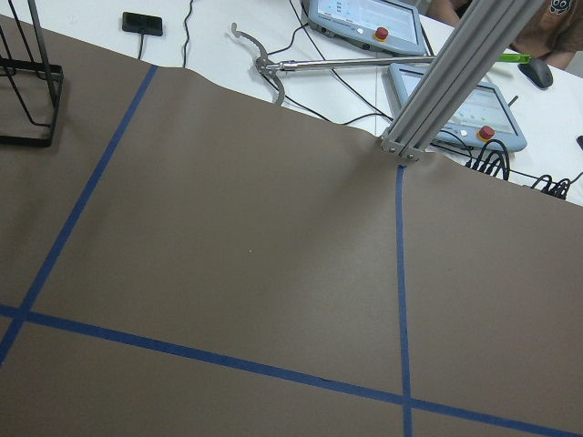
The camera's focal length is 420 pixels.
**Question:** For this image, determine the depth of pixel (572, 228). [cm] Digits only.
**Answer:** 70.2

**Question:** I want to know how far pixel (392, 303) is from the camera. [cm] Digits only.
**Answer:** 52.4

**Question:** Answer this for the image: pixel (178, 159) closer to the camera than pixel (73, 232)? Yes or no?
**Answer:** No.

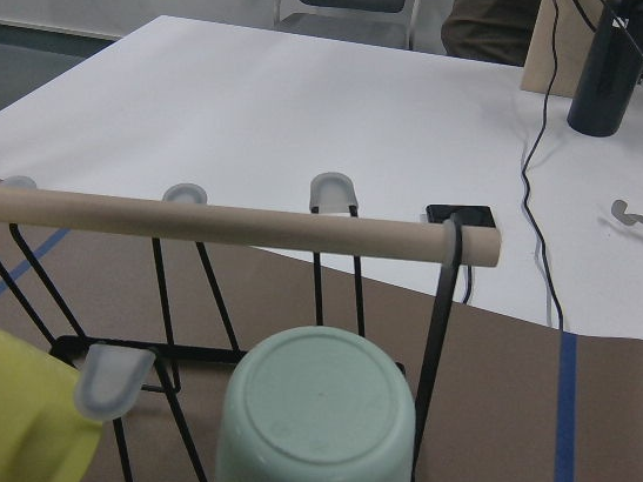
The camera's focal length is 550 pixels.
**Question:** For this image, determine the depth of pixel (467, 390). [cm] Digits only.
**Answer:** 34.5

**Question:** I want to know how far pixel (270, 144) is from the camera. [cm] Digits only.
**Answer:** 76.0

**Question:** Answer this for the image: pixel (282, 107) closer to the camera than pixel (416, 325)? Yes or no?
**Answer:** No.

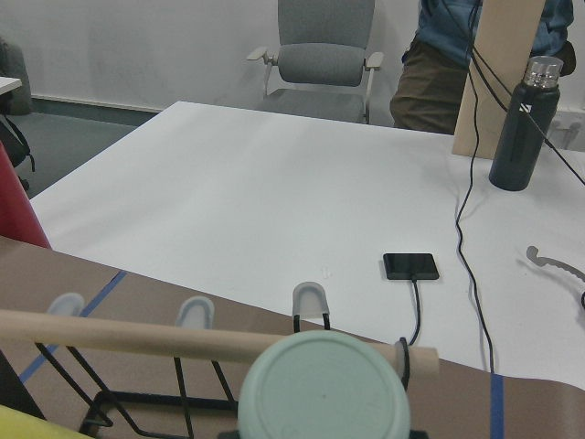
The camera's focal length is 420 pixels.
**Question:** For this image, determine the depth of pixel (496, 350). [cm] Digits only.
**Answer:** 51.6

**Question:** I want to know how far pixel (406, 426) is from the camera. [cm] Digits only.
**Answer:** 13.7

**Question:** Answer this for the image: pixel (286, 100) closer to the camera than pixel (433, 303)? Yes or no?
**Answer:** No.

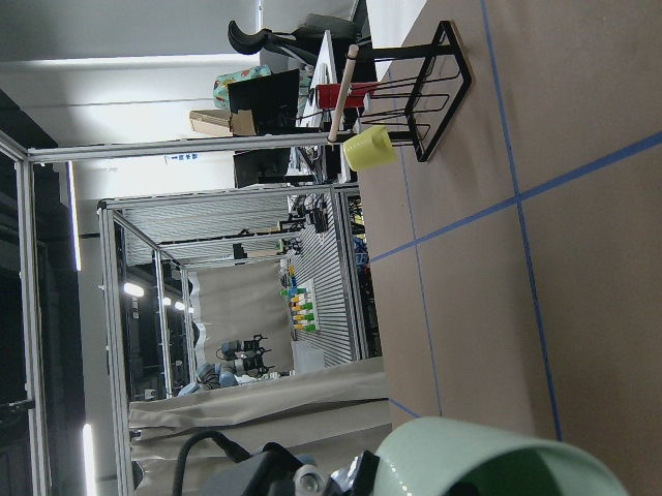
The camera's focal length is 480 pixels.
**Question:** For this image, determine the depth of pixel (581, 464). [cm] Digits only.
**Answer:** 22.3

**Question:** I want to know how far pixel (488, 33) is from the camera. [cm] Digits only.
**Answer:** 65.9

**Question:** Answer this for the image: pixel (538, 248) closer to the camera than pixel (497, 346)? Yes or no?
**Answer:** Yes.

